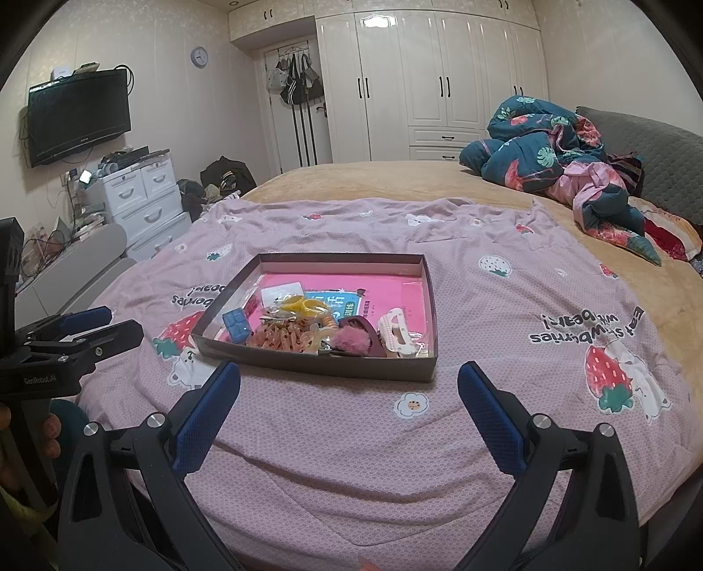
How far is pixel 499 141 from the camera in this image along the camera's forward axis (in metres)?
1.056

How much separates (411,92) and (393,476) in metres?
2.855

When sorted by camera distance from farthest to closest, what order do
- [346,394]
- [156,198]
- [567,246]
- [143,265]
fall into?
[156,198]
[143,265]
[567,246]
[346,394]

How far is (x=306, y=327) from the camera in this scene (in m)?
0.328

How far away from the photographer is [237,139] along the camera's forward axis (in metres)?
2.468

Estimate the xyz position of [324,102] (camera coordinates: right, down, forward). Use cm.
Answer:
(-29.8, -224.3, 268.0)

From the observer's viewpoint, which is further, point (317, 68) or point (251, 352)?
point (317, 68)

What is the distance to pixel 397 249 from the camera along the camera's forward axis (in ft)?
1.657

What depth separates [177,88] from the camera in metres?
1.441

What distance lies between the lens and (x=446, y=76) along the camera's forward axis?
1.885 m

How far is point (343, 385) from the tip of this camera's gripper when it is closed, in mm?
159

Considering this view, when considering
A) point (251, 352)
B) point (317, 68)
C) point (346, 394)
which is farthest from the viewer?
point (317, 68)

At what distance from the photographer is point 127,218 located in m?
1.052

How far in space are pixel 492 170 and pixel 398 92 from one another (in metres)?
1.723

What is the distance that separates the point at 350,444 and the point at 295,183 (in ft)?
4.051

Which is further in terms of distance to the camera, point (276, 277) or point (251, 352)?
point (276, 277)

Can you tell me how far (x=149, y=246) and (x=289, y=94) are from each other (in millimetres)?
2606

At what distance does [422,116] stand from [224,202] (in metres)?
2.243

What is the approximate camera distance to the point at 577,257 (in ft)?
1.376

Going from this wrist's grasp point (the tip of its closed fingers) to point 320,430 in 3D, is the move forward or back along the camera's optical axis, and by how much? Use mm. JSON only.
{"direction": "forward", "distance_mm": 100}

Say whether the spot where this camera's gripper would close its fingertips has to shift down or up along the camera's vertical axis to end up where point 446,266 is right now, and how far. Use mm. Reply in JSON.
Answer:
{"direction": "up", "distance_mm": 74}

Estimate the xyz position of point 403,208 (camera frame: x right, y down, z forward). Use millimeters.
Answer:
(148, -217, 694)

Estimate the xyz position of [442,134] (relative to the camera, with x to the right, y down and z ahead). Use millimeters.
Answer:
(929, -1540, 2247)

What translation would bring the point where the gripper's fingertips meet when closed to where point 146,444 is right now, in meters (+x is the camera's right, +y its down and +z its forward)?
(-0.058, 0.008, -0.079)

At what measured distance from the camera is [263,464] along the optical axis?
200 mm

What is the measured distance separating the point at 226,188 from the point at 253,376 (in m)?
2.214

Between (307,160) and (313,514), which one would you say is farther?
(307,160)
